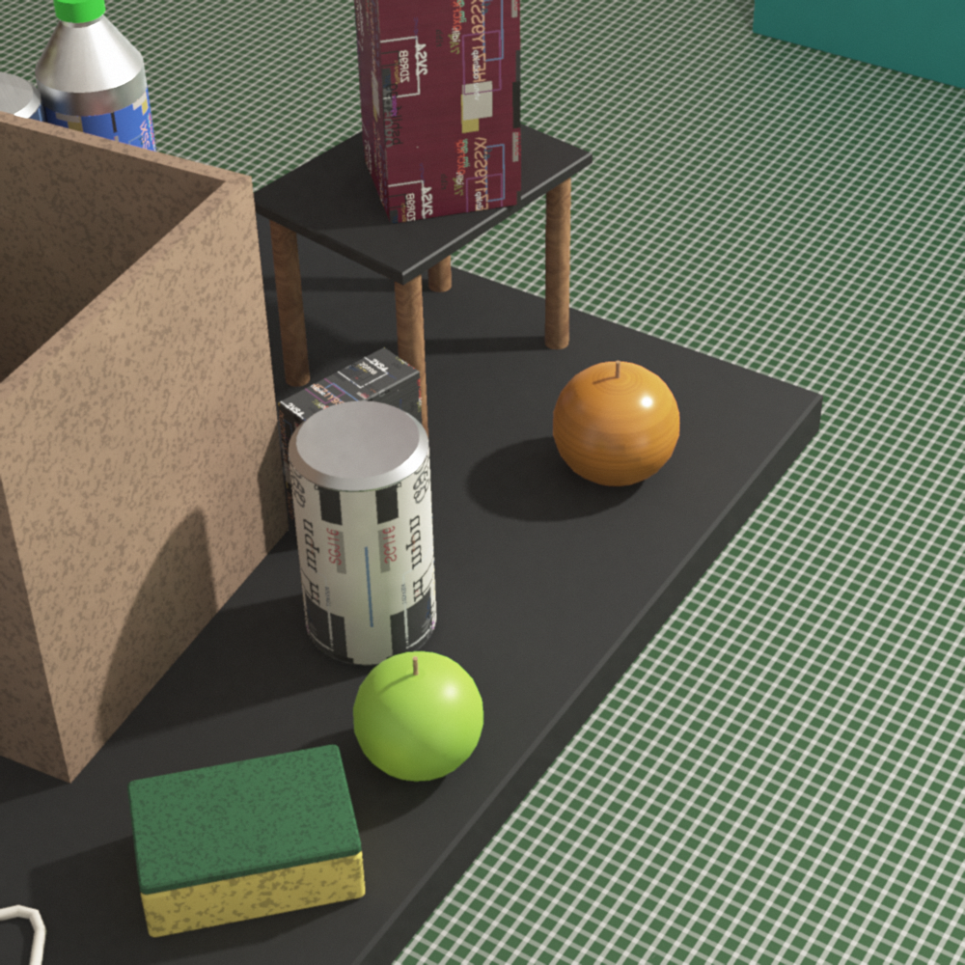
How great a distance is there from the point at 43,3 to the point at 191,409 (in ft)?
8.72

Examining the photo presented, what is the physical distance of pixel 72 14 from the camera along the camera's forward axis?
1.19 metres

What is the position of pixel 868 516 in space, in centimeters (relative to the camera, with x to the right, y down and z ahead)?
(45.8, 4.1, 234.3)

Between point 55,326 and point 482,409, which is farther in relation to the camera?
point 482,409

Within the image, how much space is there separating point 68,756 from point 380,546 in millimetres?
175

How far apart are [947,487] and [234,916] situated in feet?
5.48

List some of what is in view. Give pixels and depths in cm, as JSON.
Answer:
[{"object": "sponge", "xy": [245, 840], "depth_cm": 85.6}]

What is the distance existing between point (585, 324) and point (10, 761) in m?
0.45

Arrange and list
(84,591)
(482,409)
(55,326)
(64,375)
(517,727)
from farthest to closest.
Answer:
(482,409), (55,326), (517,727), (84,591), (64,375)

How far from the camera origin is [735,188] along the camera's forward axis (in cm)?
290.5

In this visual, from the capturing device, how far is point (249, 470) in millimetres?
1005

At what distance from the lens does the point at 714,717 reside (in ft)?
6.89

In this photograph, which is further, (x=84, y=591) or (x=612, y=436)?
(x=612, y=436)

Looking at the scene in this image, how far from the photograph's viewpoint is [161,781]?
0.88 metres

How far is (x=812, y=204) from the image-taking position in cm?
286.9

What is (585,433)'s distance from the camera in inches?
41.35

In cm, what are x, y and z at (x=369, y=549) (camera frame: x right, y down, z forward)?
(-5.3, 3.2, 93.0)

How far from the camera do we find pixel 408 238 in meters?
1.05
